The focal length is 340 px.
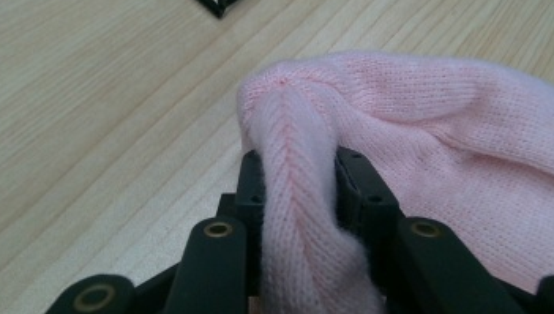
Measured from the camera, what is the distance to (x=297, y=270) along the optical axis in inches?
2.94

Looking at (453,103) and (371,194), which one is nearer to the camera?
(371,194)

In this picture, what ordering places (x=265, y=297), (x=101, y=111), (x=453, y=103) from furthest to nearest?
(x=101, y=111)
(x=453, y=103)
(x=265, y=297)

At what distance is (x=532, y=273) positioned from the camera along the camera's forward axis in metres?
0.098

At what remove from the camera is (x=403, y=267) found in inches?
2.71

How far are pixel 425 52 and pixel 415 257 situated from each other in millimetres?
117

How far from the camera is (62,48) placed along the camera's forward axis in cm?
14.1

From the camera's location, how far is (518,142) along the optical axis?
0.105 m

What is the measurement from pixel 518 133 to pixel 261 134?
3.07 inches

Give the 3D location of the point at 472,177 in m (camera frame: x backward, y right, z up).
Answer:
(-0.116, 0.065, -0.007)

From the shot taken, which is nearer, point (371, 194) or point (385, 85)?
point (371, 194)

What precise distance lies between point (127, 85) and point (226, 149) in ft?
0.162

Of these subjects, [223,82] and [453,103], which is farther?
[223,82]

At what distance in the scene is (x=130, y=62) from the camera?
142 millimetres

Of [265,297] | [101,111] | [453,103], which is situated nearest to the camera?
[265,297]

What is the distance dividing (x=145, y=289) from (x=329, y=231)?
1.60 inches

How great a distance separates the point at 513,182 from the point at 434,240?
0.204ft

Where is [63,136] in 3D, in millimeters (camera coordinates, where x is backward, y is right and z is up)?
(-130, -83, 8)

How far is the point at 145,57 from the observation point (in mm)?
143

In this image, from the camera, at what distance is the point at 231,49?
147 millimetres

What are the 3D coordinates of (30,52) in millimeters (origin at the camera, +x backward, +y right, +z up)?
(-140, -104, 44)

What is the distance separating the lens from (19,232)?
4.66 inches
